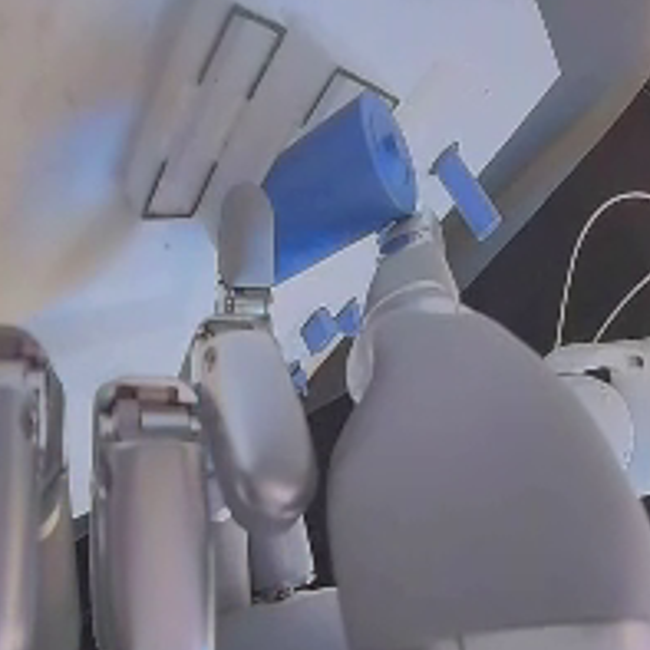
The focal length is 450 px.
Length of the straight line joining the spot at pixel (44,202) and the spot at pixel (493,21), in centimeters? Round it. Approximately 19 centimeters.
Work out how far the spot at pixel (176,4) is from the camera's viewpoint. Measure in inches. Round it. Approximately 4 inches.
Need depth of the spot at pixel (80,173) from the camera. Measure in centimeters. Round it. Approximately 11 centimeters.
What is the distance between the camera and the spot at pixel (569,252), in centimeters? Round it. Approximately 65 centimeters.
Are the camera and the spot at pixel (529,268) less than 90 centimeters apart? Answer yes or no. Yes.
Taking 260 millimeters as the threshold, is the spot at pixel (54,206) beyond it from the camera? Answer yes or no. No.
